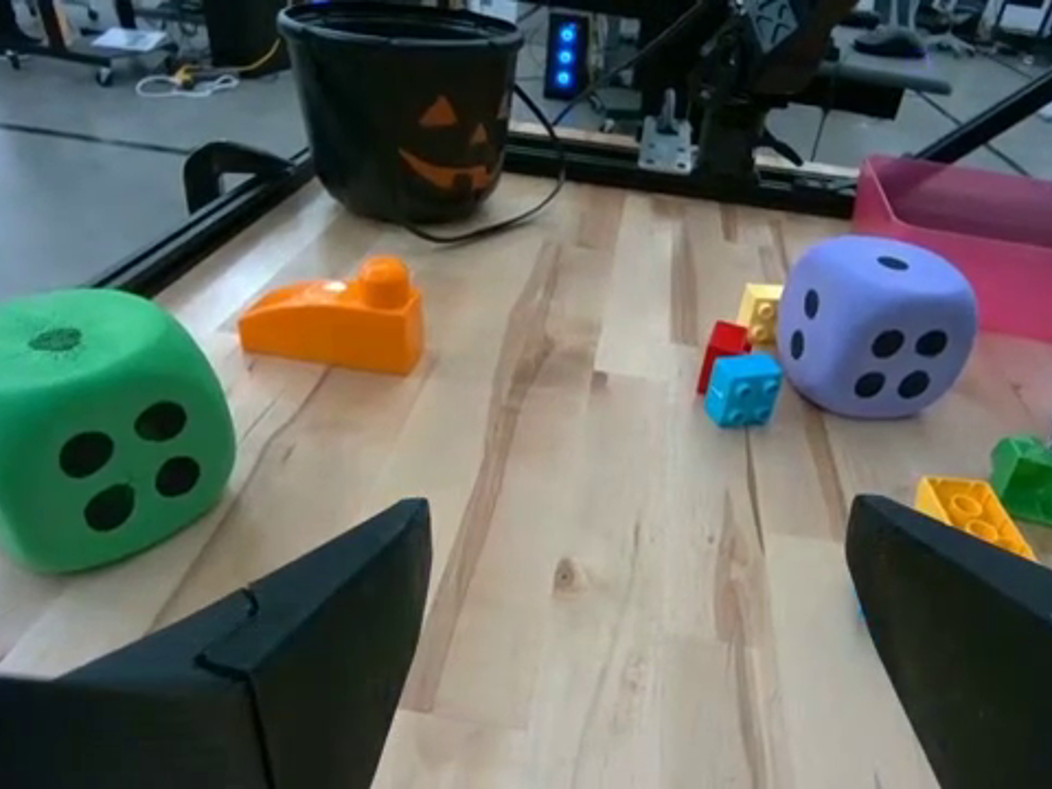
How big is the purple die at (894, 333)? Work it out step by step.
Real size ≈ 10.3 cm
Edge pixels: (780, 305), (969, 352)
Apparent size = √((969 − 780)² + (352 − 305)²) = 195 px
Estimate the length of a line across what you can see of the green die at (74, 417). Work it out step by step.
Real size ≈ 10.2 cm
Edge pixels: (17, 302), (140, 549)
Apparent size = √((140 − 17)² + (549 − 302)²) = 276 px
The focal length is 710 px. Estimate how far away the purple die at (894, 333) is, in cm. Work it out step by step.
Distance = focal length × real size / apparent size = 710 × 10.3 / 195 = 37.5 cm
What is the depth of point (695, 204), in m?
0.651
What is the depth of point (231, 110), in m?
3.309
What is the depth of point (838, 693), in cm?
25.2
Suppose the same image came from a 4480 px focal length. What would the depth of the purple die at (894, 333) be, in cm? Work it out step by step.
Distance = focal length × real size / apparent size = 4480 × 10.3 / 195 = 236.6 cm
